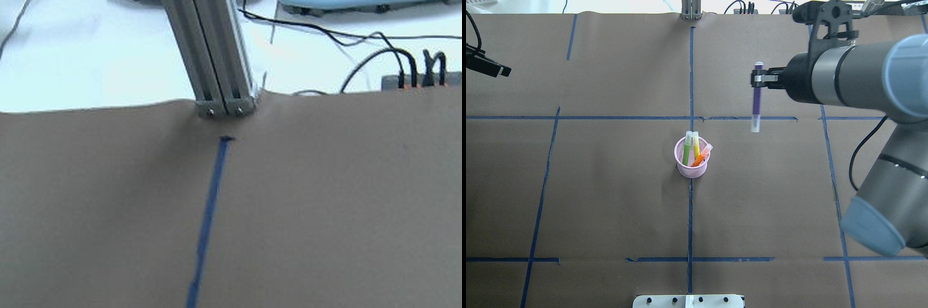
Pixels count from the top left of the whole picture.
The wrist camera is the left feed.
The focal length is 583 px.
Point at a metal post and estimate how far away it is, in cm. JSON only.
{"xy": [200, 24], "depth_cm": 56.2}
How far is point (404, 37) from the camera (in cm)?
78.4
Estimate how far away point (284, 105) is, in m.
0.65
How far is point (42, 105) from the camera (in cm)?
95.0
